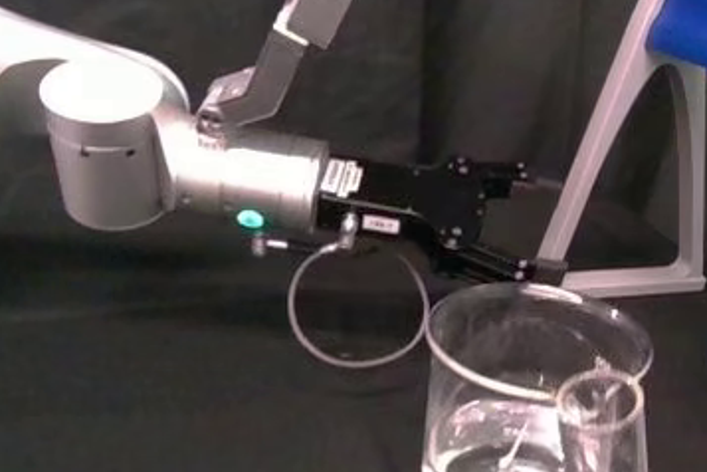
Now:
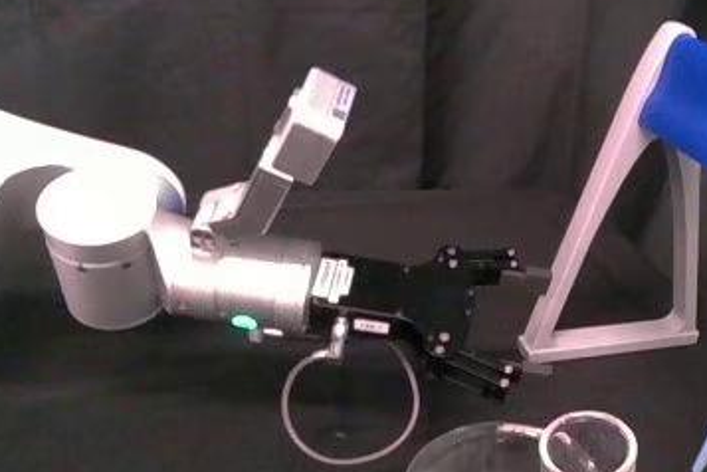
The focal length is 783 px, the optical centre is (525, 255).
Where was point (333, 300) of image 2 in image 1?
[342, 195]
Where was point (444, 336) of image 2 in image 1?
[456, 230]
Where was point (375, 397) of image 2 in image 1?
[379, 327]
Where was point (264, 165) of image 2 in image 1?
[277, 27]
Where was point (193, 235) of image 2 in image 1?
[200, 119]
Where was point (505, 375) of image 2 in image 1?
[520, 269]
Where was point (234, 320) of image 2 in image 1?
[240, 216]
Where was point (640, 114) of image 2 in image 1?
[646, 38]
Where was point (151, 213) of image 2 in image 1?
[155, 104]
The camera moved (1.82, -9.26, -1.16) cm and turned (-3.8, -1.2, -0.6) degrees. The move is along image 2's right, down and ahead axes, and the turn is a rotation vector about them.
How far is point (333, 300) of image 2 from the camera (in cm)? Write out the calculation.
In image 1: (342, 195)
Lens distortion: small
With the camera's turn undone = (342, 195) rotated by (3.8, 1.2, 0.6) degrees = (359, 141)
Shift in y = 141 - 300 = -159 px
Pixels from centre = 141 - 255 = -114 px
Depth = (focal length × move down - pixels from centre × move ahead) / shift = (783 × (-9.26) - (-114) × (-1.16)) / (-159) = (-7250.58 - 132.24) / (-159) = -7382.82 / (-159) = 46.4 cm
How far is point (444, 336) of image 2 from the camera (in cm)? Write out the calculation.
In image 1: (456, 230)
Lens distortion: small
With the camera's turn undone = (456, 230) rotated by (3.8, 1.2, 0.6) degrees = (473, 177)
Shift in y = 177 - 336 = -159 px
Pixels from centre = 177 - 255 = -78 px
Depth = (focal length × move down - pixels from centre × move ahead) / shift = (783 × (-9.26) - (-78) × (-1.16)) / (-159) = (-7250.58 - 90.48) / (-159) = -7341.06 / (-159) = 46.2 cm
